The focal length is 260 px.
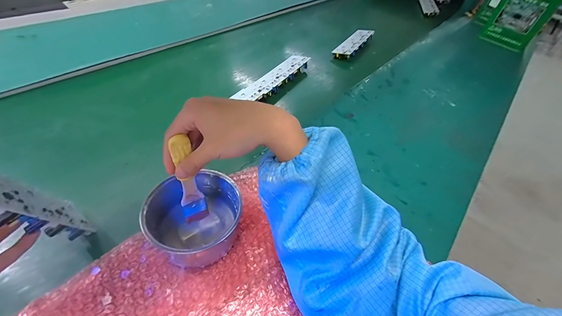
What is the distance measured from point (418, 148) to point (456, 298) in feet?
1.24

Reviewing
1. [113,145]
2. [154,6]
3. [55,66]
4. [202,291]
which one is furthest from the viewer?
[154,6]

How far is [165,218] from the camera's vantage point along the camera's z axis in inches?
13.80

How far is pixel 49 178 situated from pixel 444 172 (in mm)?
711

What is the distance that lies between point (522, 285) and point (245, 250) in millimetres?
1518

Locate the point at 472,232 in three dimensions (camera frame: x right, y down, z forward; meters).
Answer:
(0.960, 0.376, 1.306)

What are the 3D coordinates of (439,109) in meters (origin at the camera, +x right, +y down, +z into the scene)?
(0.428, -0.132, 0.704)

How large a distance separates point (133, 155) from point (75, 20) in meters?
0.65

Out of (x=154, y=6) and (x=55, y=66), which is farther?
(x=154, y=6)

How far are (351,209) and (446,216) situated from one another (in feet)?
0.95

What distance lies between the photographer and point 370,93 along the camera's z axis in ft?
2.27

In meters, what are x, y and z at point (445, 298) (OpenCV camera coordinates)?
(0.152, 0.130, 0.241)

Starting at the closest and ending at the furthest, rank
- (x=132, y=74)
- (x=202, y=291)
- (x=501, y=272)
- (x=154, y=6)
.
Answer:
(x=202, y=291)
(x=132, y=74)
(x=154, y=6)
(x=501, y=272)

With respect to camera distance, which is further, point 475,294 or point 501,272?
point 501,272

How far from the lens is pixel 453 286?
0.24m

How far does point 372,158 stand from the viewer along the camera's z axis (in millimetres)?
533

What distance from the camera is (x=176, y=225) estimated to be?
0.36 meters

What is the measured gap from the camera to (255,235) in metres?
0.38

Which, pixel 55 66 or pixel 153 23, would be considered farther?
pixel 153 23

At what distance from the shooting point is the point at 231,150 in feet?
0.87

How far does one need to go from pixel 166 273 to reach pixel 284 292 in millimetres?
153

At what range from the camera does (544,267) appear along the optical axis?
1.25 meters

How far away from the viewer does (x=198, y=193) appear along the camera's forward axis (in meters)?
0.33
